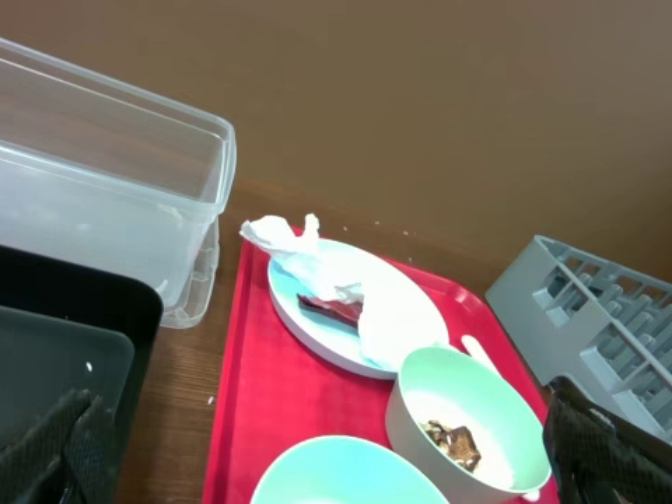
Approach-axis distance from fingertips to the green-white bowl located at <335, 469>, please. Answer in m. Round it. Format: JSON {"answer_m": 0.10}
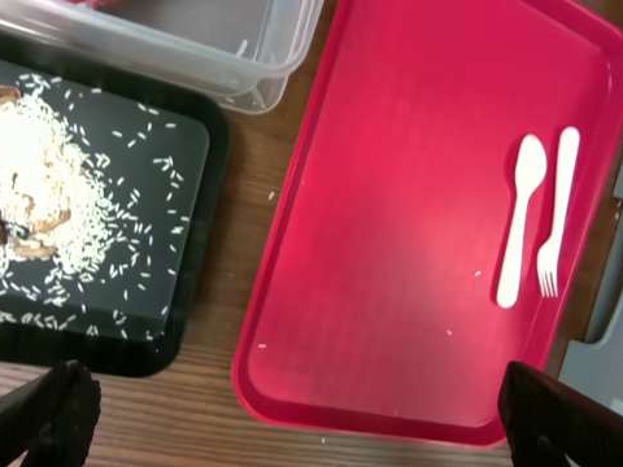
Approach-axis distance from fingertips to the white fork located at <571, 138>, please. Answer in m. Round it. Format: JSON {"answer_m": 0.32}
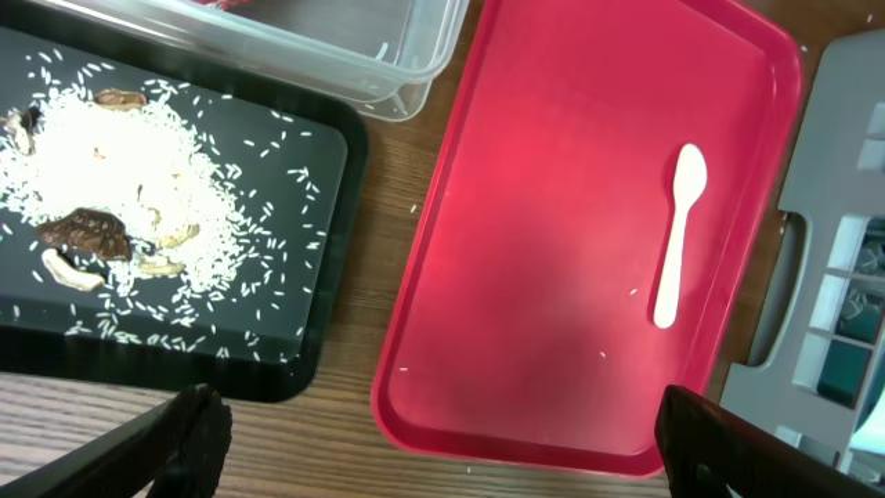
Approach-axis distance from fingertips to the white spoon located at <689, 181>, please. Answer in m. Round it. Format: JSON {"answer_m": 0.29}
